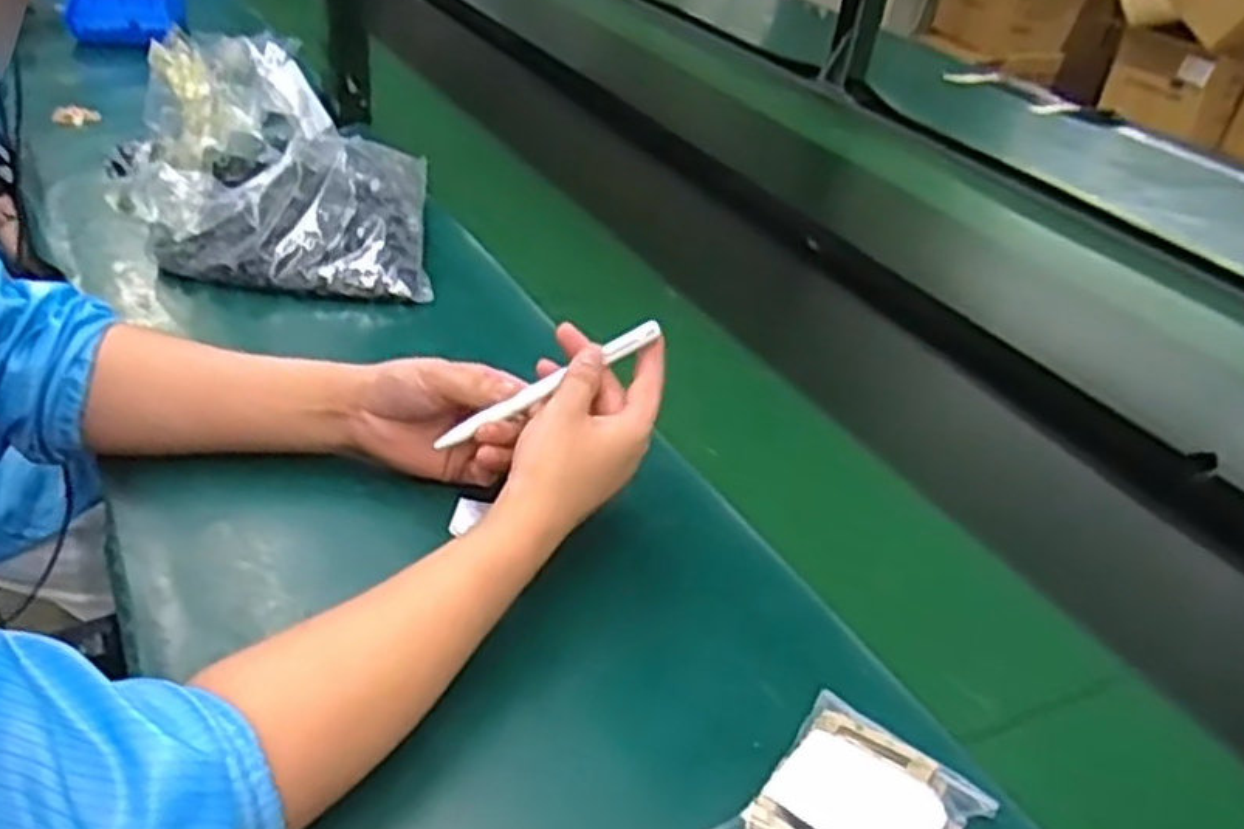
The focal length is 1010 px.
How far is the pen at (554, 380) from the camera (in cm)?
57.8
